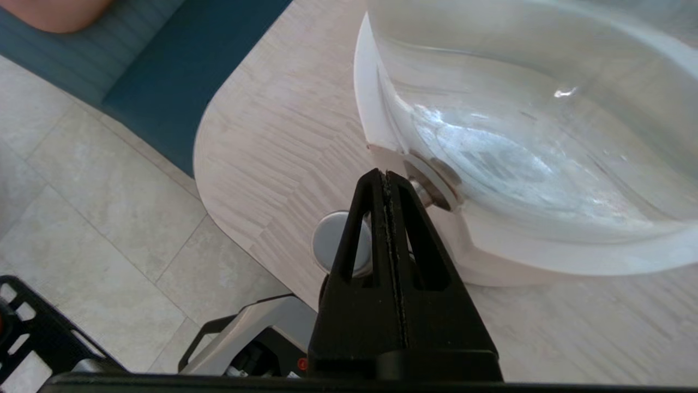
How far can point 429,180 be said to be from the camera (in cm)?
14.8

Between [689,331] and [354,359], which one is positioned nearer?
[354,359]

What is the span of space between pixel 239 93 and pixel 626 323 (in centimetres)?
53.0

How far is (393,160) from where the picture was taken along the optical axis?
15.4 centimetres

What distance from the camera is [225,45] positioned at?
91.0 cm

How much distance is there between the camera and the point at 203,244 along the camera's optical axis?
51.79 inches

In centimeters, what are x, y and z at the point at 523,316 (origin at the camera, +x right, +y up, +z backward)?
(17.4, -12.0, -34.8)

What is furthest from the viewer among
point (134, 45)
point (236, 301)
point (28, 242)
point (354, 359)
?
point (28, 242)

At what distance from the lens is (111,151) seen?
5.079 ft

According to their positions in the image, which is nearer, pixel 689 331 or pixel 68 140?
pixel 689 331

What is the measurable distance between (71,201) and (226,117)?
58.16 inches

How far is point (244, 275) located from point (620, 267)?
4.061ft

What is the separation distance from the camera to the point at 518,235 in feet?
0.469

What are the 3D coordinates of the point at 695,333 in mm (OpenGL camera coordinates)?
(317, -126, -316)

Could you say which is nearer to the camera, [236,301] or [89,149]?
[236,301]

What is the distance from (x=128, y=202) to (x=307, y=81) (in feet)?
4.304

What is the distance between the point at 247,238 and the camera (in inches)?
17.35

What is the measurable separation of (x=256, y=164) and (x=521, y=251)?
38.4 cm

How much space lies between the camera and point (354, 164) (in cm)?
43.5

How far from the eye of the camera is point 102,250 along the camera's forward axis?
4.654 feet

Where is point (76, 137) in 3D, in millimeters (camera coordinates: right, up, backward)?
(-1282, 274, -1624)

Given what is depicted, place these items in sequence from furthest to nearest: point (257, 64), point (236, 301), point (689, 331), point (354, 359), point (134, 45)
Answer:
point (236, 301), point (134, 45), point (257, 64), point (689, 331), point (354, 359)

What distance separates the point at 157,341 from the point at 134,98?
0.865 m
